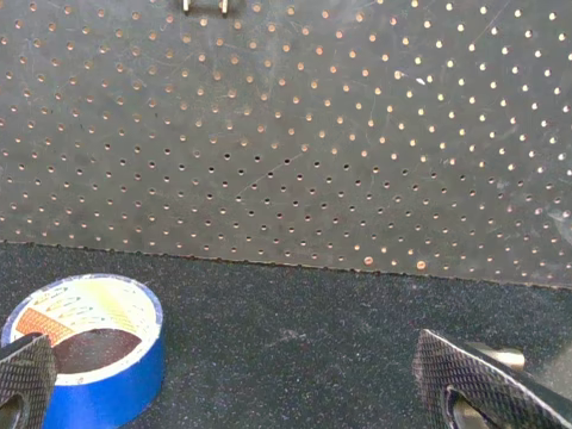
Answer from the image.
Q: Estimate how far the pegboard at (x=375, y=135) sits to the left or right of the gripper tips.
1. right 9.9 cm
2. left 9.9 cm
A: 1. right 9.9 cm
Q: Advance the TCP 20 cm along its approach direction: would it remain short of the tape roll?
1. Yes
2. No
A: 2. No
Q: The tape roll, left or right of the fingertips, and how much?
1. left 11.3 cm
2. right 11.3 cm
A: 1. left 11.3 cm
